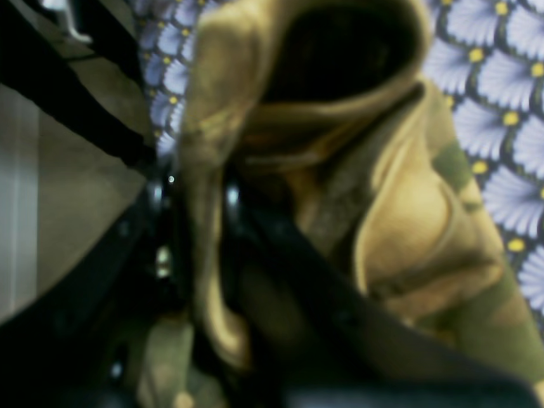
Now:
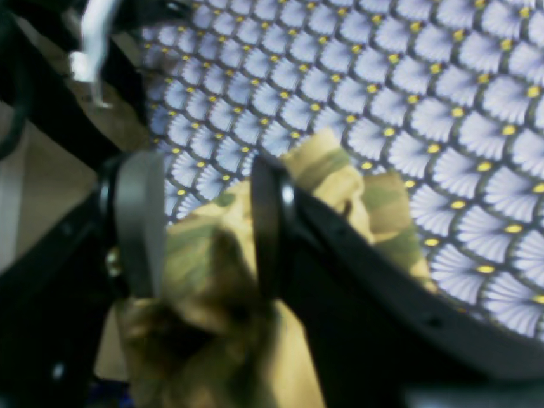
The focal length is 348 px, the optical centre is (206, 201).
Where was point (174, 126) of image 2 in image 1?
[170, 74]
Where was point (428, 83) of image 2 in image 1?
out of view
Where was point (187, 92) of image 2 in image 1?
[182, 35]
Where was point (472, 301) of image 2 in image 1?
[533, 234]
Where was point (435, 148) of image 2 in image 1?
[478, 57]
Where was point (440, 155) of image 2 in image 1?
[485, 65]
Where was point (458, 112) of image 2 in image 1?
[505, 11]
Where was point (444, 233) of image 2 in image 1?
[494, 157]
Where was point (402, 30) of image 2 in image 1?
out of view
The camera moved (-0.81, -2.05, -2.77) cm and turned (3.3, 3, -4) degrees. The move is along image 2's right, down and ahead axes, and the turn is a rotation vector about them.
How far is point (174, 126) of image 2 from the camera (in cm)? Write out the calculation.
Same point in image 1: (170, 74)
Lens distortion: small
Without the rotation = (170, 74) rotated by (-3.3, -3, 4) degrees = (161, 93)
Shift in y = 93 - 126 = -33 px
Pixels from centre = 93 - 201 = -108 px
Depth = (focal length · move down - pixels from centre · move ahead) / shift = (348 · (-2.05) - (-108) · (-2.77)) / (-33) = (-713.4 - 299.16) / (-33) = -1012.56 / (-33) = 30.7 cm
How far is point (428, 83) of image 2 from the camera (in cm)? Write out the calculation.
Same point in image 1: out of view, so can't triangulate
Depth by eye ≈ 22.7 cm
